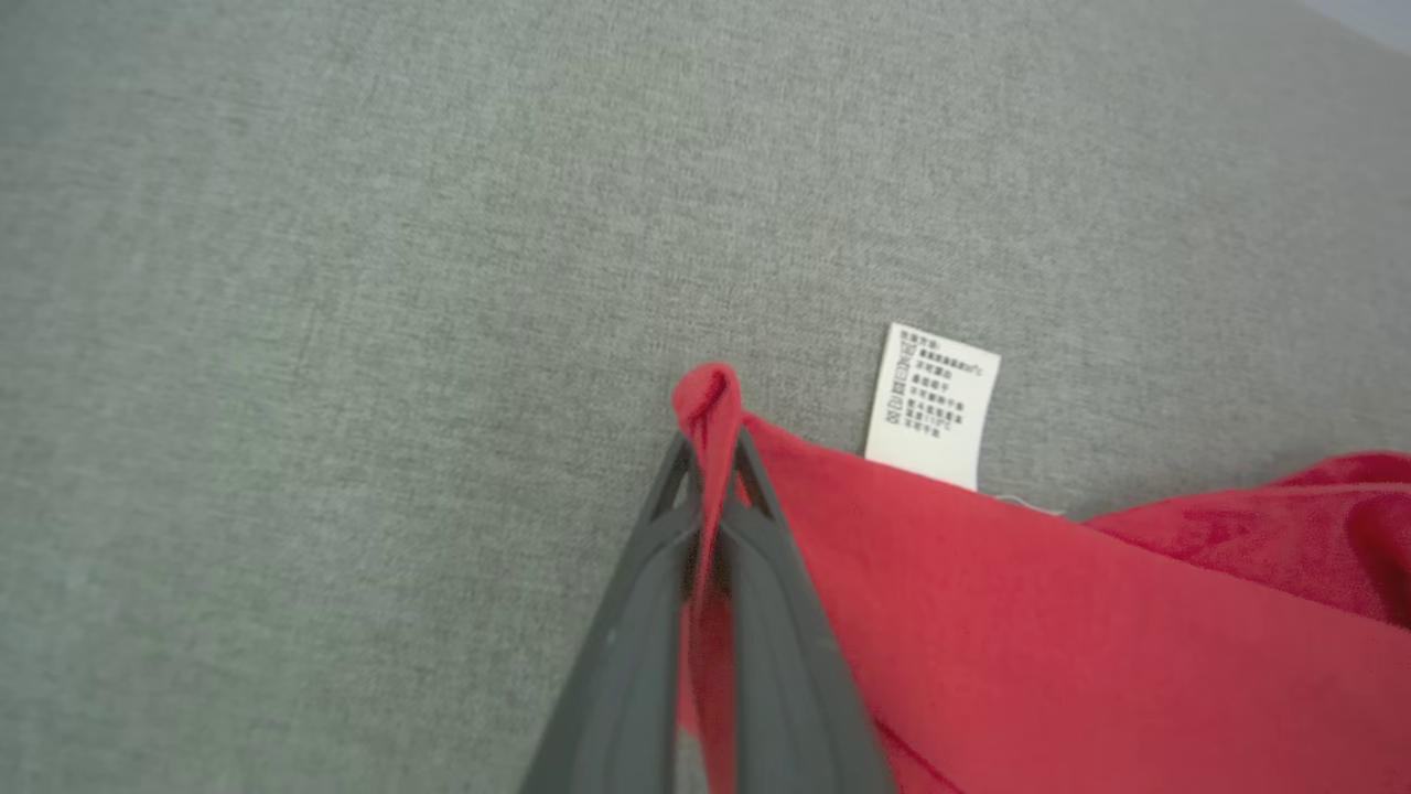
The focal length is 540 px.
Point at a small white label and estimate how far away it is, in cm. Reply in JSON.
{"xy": [938, 373], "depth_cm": 11.1}
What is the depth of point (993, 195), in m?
0.124
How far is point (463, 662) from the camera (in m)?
0.091
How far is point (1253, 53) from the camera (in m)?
0.159
